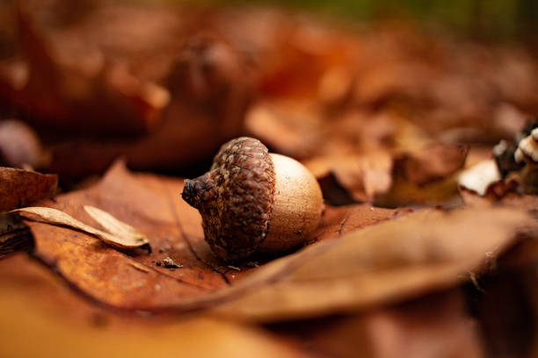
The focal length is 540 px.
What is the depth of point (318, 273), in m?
0.068
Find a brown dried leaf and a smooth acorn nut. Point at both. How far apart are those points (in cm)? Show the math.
Brown dried leaf: at (379, 264), depth ≈ 6.5 cm
Smooth acorn nut: at (254, 200), depth ≈ 9.4 cm
Difference in the image plane ≈ 1.7 cm
Depth difference = 9.4 - 6.5 = 2.9 cm
Total distance = √(difference in the image plane² + depth difference²) = √(1.7² + 2.9²) = 3.4 cm
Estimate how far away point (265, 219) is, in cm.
9.5
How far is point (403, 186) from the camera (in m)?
0.114
